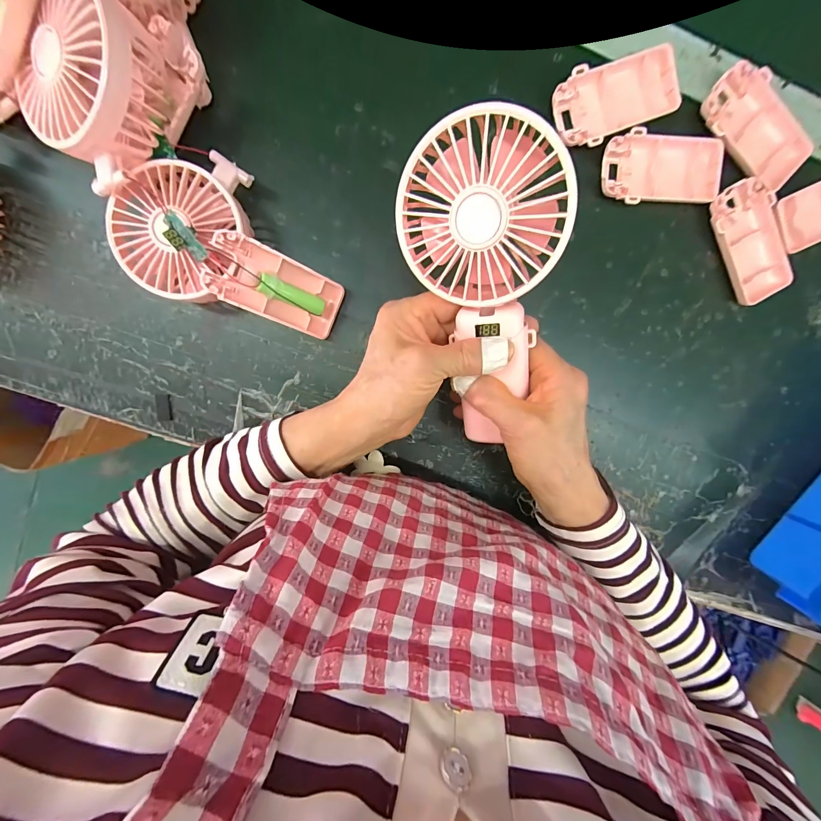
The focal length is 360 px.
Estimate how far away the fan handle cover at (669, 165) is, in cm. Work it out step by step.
Opposite edges: (602, 161), (721, 177)
Physical span ~ 9.6 cm
Apparent span = sqrt((721 - 602)**2 + (177 - 161)**2) = 120 px
Depth = focal length * physical span / apparent span = 360 * 9.6 / 120 = 28.8 cm
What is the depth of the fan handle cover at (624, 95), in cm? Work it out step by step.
Opposite edges: (552, 114), (679, 82)
Physical span ~ 10.0 cm
Apparent span = sqrt((679 - 552)**2 + (114 - 82)**2) = 131 px
Depth = focal length * physical span / apparent span = 360 * 10.0 / 131 = 27.5 cm
